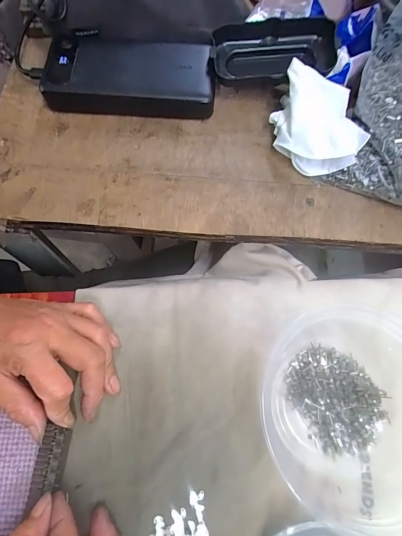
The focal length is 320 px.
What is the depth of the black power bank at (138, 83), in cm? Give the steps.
Edge pixels: (42, 72), (214, 82)
True size ≈ 16.2 cm
Apparent size = √((214 - 42)² + (82 - 72)²) = 172 px
Depth = focal length · true size / apparent size = 320 · 16.2 / 172 = 30.1 cm
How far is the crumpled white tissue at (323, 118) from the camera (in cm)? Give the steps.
Edge pixels: (272, 112), (355, 161)
True size ≈ 8.3 cm
Apparent size = √((355 - 272)² + (161 - 112)²) = 96 px
Depth = focal length · true size / apparent size = 320 · 8.3 / 96 = 27.7 cm
